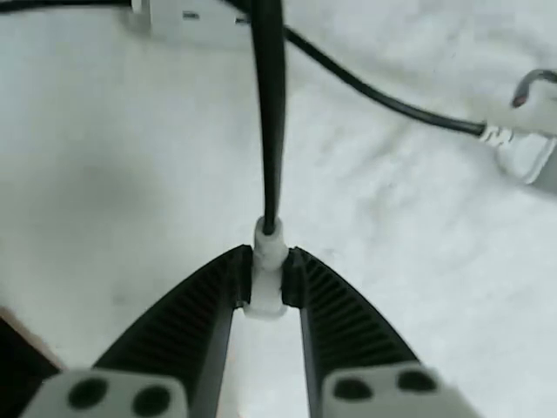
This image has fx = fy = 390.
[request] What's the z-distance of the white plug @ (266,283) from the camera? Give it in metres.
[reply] roughly 0.129m
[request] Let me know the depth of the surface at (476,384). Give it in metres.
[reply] roughly 0.233m
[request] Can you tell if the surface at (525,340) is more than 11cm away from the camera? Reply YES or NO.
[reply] YES
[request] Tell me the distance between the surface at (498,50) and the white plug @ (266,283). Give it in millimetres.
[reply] roughly 159mm
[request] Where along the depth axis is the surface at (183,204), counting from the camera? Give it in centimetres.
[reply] roughly 20.0cm
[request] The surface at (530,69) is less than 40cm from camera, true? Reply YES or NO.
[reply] YES
